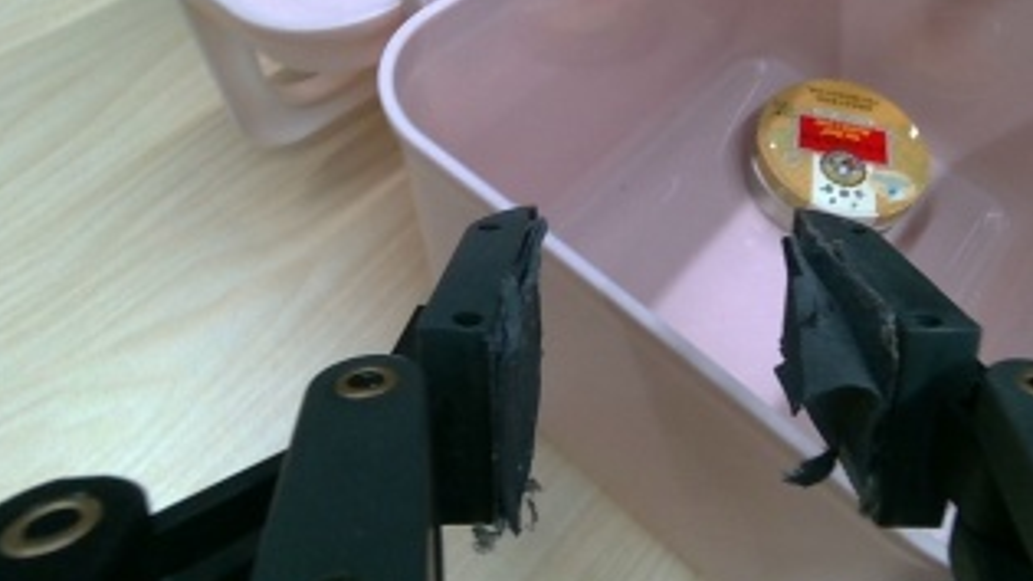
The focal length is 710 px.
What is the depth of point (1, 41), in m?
0.29
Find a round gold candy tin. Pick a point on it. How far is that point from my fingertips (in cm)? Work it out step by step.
Where the fingertips would meet: pixel (667, 280), depth ~ 11.4 cm
Round gold candy tin: pixel (841, 159), depth ~ 27.8 cm
Ahead = object depth - fingertip depth = 27.8 - 11.4 = 16.4 cm
Right of the fingertips ~ 8.2 cm
Down from the fingertips ~ -3.6 cm
Total distance = sqrt(ahead**2 + right**2 + down**2) = sqrt(16.4**2 + 8.2**2 + (-3.6)**2) = 18.7 cm
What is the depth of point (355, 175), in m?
0.28
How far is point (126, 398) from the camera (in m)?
0.23
